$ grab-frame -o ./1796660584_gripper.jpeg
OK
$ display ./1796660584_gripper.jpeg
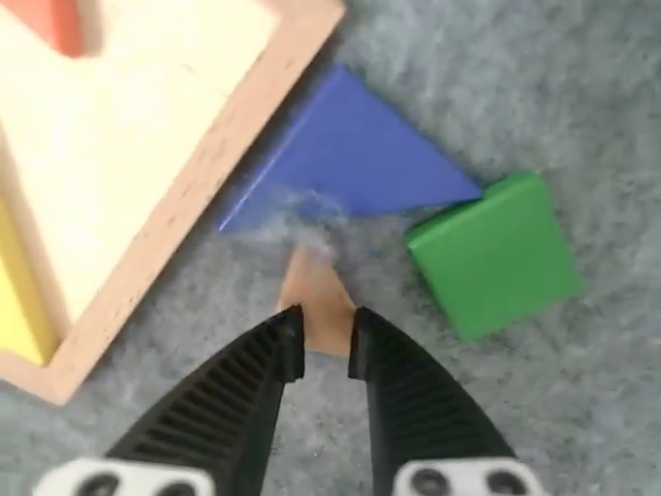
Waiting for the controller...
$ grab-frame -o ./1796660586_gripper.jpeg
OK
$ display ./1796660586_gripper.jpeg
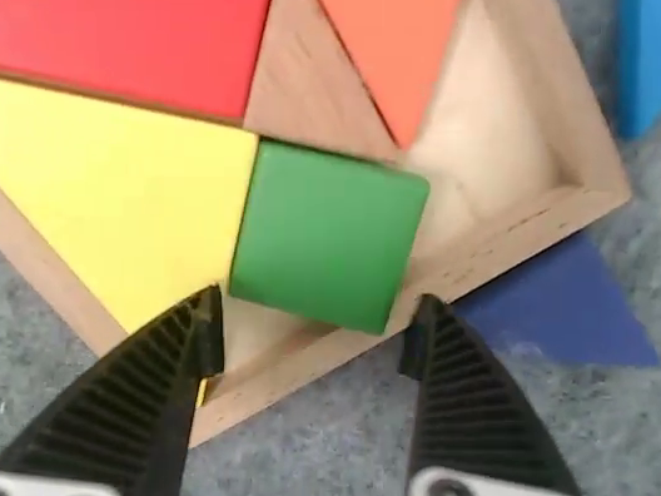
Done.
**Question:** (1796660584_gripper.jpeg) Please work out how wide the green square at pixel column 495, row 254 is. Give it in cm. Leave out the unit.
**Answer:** 3.4

